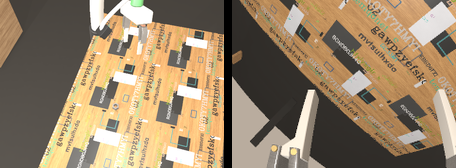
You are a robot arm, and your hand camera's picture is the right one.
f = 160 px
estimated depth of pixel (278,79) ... 2.559 m
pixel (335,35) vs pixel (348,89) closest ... Pixel (335,35)
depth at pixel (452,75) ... 0.332 m
